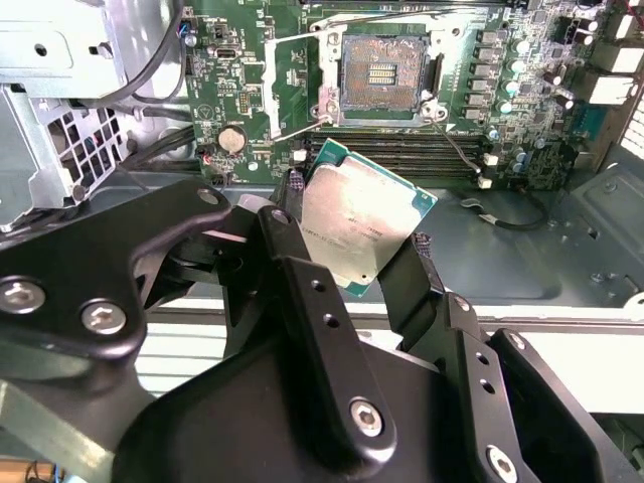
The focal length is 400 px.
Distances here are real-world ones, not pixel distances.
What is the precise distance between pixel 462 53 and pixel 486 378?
0.253 metres

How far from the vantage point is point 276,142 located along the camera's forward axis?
317mm

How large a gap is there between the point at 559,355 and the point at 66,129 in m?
0.335

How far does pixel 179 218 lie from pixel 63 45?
0.174m

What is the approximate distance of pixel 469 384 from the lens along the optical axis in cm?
8.3

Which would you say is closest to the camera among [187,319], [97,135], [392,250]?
[392,250]

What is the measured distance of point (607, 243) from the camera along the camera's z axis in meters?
0.244

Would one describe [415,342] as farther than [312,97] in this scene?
No

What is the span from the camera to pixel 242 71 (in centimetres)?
28.6

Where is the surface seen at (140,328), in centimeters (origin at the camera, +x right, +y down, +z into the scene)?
(-3.0, 1.5, 6.5)

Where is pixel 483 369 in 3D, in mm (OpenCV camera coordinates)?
(37, 30, 91)

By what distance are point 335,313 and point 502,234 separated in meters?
0.246

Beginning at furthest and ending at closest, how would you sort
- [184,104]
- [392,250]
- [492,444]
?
1. [184,104]
2. [392,250]
3. [492,444]

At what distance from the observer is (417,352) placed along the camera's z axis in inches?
4.43

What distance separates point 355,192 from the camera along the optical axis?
0.147 meters

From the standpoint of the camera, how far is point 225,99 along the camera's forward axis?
0.978ft

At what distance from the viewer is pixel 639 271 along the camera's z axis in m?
0.216

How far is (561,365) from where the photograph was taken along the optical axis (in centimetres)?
23.7

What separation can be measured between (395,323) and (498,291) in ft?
0.432

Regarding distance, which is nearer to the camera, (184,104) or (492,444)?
(492,444)

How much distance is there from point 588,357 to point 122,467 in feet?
0.852

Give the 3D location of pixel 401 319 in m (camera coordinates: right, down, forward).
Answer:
(0.028, 0.028, 0.135)

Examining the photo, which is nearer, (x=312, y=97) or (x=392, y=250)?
(x=392, y=250)
